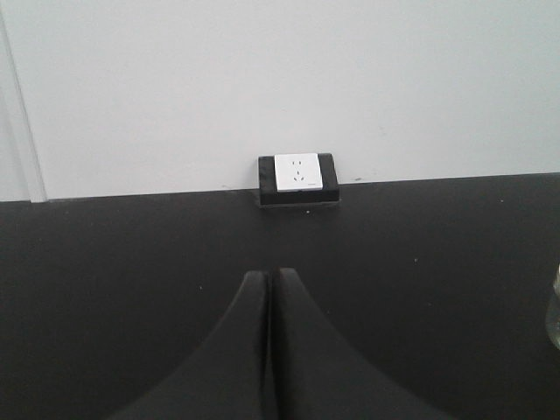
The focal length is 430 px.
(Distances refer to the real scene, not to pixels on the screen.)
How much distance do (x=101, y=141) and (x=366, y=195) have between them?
51.6 cm

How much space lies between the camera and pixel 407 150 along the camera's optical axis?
0.86 m

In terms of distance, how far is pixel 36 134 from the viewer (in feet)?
2.66

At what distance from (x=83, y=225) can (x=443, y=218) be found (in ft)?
1.98

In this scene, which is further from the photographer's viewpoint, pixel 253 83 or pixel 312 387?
pixel 253 83

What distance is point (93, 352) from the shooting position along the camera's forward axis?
1.460ft

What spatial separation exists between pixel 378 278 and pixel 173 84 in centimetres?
50.1

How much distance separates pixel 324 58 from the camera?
30.88 inches

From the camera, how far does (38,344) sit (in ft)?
1.51

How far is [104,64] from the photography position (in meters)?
0.77

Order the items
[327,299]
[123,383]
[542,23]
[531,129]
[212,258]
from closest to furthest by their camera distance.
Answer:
1. [123,383]
2. [327,299]
3. [212,258]
4. [542,23]
5. [531,129]

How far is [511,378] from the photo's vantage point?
39.0 centimetres

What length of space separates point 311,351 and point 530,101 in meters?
0.93

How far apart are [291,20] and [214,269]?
45.7cm

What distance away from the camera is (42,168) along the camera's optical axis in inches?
32.88

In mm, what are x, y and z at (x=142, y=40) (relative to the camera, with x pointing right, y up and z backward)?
(-222, 265, -757)

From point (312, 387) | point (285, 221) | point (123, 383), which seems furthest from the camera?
point (285, 221)

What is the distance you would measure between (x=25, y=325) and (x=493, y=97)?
852 millimetres

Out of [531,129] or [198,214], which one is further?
[531,129]

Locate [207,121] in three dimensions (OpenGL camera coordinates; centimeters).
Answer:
(-11.6, 13.4, -81.9)

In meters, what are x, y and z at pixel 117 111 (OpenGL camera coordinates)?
(-0.281, 0.149, -0.802)

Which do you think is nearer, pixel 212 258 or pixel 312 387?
pixel 312 387

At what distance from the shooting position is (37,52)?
2.475 ft
